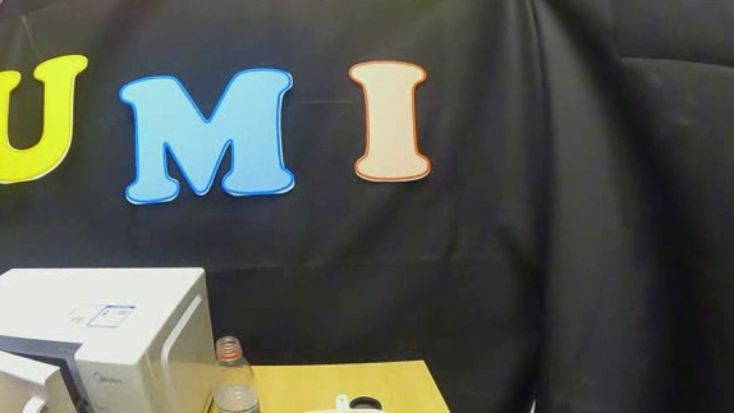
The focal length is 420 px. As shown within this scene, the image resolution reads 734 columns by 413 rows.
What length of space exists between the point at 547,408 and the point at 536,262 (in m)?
0.362

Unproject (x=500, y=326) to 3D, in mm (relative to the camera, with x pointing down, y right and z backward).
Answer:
(312, 330, -911)

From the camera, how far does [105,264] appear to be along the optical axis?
28.85 inches

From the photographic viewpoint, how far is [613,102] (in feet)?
2.150

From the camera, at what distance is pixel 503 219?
882 millimetres

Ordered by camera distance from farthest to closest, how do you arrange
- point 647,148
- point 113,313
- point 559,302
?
point 559,302 > point 647,148 > point 113,313

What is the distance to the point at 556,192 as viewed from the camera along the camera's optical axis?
758mm

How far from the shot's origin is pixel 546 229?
0.797 meters

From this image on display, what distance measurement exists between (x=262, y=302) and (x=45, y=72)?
0.779 meters

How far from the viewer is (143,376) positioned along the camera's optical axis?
1.137ft

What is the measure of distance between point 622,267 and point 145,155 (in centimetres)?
94.2

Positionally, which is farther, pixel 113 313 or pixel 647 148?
pixel 647 148

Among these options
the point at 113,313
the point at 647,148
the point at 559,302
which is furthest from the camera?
the point at 559,302

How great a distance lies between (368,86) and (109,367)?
742mm

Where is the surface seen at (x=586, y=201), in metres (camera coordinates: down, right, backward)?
(-0.031, 0.418, -0.705)

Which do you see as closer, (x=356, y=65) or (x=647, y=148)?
(x=647, y=148)

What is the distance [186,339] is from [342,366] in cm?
36.3

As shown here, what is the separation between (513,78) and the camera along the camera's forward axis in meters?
0.853

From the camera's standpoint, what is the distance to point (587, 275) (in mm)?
689

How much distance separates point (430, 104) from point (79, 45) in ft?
2.548

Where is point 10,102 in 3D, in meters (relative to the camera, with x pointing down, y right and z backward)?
(-0.323, -0.756, -0.626)

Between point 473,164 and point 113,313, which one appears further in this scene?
point 473,164

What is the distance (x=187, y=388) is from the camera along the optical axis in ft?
1.557
